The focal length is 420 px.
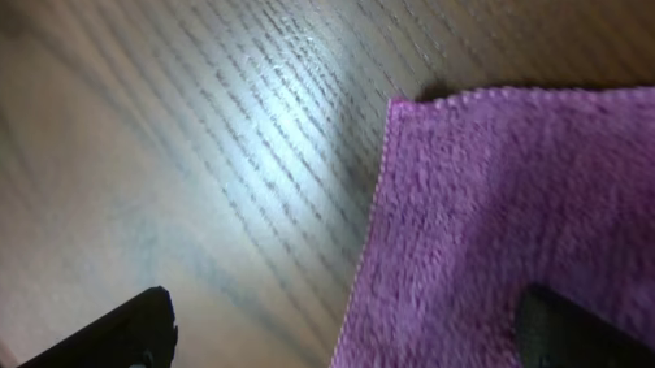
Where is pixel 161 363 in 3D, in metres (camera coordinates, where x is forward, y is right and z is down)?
(0.094, -0.036, 0.039)

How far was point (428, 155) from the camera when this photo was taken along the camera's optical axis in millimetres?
104

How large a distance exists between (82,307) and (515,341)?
0.188 metres

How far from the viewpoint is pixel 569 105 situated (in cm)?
9.1

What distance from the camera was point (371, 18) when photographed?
107mm

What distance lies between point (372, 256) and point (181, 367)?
0.115 metres

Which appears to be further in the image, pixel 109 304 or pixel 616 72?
pixel 109 304

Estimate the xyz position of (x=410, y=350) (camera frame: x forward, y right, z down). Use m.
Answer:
(0.112, 0.022, 0.044)

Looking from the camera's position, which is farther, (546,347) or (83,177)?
(83,177)

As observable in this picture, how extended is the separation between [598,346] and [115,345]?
82 mm

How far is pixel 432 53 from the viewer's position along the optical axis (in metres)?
0.103

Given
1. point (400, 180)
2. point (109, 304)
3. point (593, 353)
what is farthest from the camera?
point (109, 304)

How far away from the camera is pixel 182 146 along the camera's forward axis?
0.145 meters

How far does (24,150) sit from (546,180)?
0.199 meters

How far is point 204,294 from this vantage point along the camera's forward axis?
0.537 feet

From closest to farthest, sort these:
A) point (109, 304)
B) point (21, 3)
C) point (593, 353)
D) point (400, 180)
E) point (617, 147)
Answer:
point (593, 353)
point (617, 147)
point (400, 180)
point (21, 3)
point (109, 304)

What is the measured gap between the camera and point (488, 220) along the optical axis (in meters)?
0.100

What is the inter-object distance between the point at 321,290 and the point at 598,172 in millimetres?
88

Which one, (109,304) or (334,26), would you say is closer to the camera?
(334,26)

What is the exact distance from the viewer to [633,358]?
0.062 meters

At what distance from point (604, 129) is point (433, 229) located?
0.145 ft

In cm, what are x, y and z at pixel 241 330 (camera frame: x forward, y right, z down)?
(16.2, -3.2, 5.5)

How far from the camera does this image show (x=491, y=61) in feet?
0.323
